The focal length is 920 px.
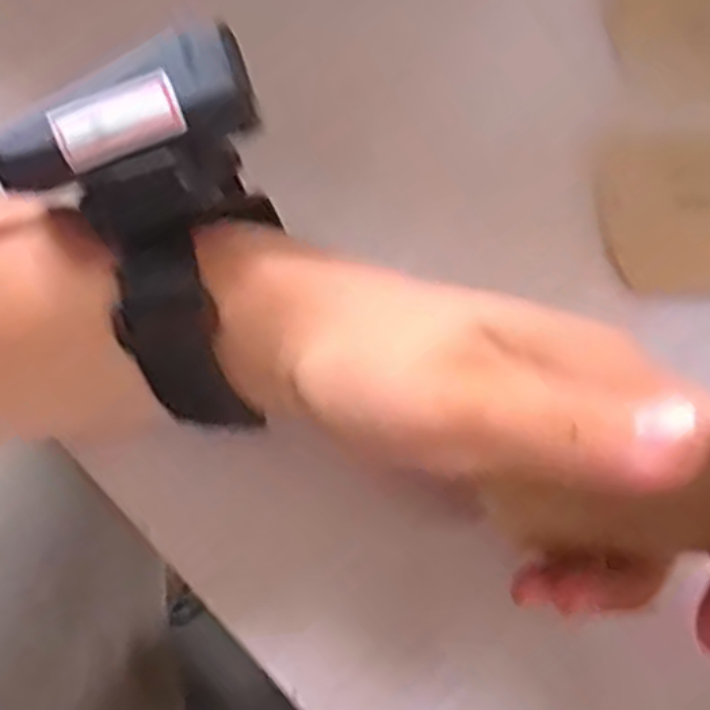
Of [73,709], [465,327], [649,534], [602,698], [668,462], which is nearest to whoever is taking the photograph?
[668,462]

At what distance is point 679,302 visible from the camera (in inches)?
12.41

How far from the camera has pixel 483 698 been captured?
29.0 cm

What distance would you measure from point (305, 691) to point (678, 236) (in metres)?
0.198

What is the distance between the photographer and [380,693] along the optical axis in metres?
0.289

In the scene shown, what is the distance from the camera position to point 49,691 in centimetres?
47.4

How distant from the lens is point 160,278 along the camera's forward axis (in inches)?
9.88

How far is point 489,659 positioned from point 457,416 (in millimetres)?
117

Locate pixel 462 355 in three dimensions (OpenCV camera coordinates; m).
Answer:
(0.026, 0.000, 0.217)

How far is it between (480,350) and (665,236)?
13.5cm

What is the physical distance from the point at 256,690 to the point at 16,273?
0.537 metres

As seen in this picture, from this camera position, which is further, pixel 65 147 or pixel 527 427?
pixel 65 147

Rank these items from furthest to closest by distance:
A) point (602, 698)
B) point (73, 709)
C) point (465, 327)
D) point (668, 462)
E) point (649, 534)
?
point (73, 709) > point (602, 698) > point (649, 534) > point (465, 327) > point (668, 462)

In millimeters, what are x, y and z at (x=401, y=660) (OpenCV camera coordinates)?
(15, 97, 292)

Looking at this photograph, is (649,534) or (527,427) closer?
(527,427)

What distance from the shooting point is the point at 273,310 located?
0.815ft

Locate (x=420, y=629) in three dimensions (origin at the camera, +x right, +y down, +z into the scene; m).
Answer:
(0.021, 0.088, 0.294)

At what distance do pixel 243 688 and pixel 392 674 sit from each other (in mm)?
467

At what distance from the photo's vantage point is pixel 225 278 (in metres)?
0.251

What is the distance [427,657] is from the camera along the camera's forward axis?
11.49 inches

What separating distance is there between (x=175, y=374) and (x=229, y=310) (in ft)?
0.088

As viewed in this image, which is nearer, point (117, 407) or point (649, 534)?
point (649, 534)

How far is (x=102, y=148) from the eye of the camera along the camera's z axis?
244 millimetres
